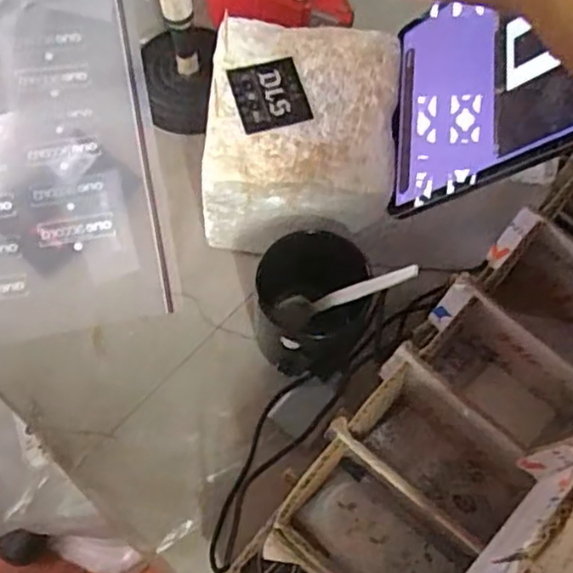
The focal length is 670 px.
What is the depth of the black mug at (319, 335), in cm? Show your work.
Edges: (322, 230), (322, 380)
True span ≈ 11.1 cm
Span in pixels = 380 - 230 = 150 px
Distance from the camera = focal length × true span / span in pixels = 670 × 11.1 / 150 = 49.6 cm
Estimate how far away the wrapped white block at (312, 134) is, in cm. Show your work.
Edges: (261, 20), (261, 253)
True span ≈ 18.3 cm
Span in pixels = 253 - 20 = 233 px
Distance from the camera = focal length × true span / span in pixels = 670 × 18.3 / 233 = 52.6 cm
